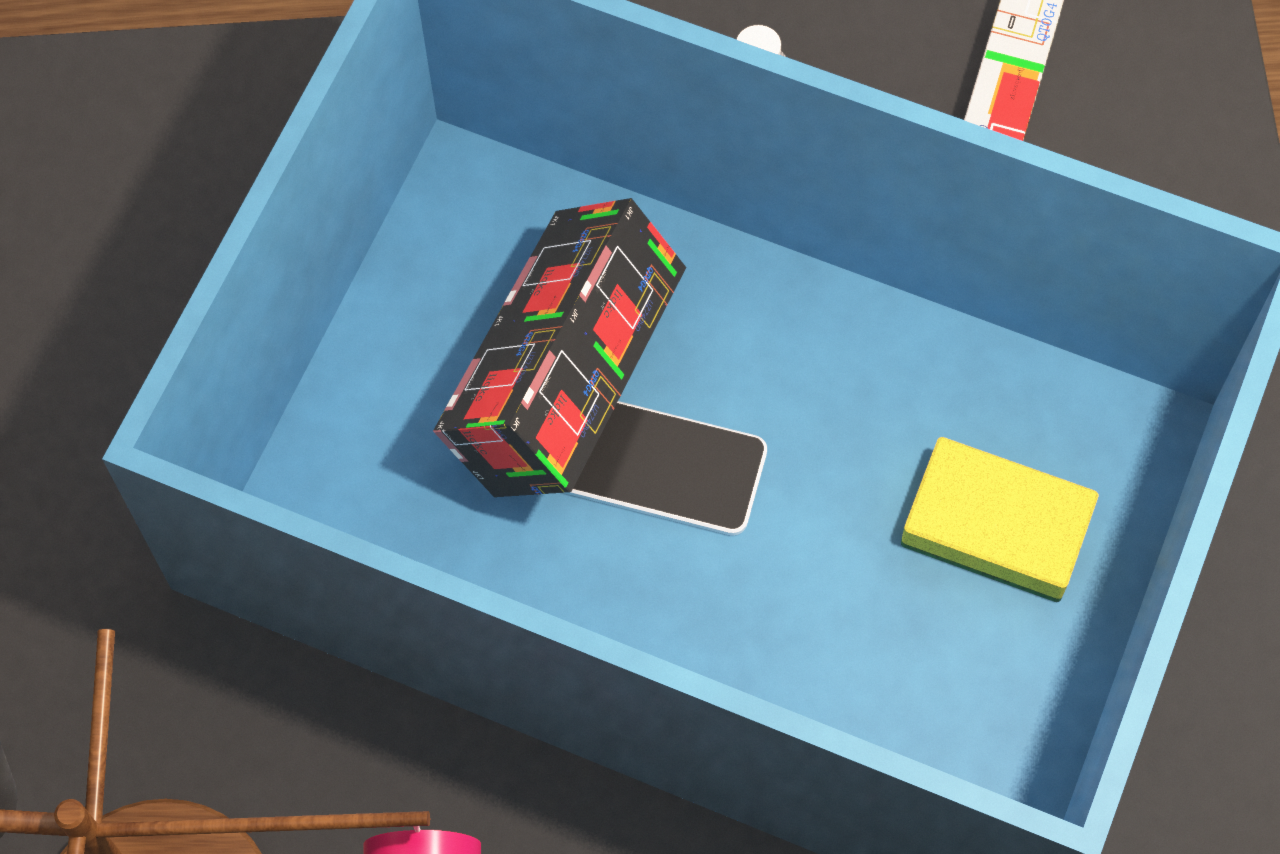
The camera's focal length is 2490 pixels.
- Along the viewing direction, how far away is the phone located at (674, 469)?
- Its depth is about 1.65 m.
- How far into the scene is the sponge located at (999, 519), counting from the camera?
- It's 1.61 m away.
- what depth is the box located at (561, 350) at
- Somewhere near 1.57 m.
- Work out how far the point at (1269, 38) is from the camera's viewpoint.
- Approximately 2.84 m.
- Tell me how far into the scene the point at (217, 518) sits, measured from the camera.
- Around 1.44 m.
- camera to the point at (228, 106) distance pls
- I'd estimate 1.77 m.
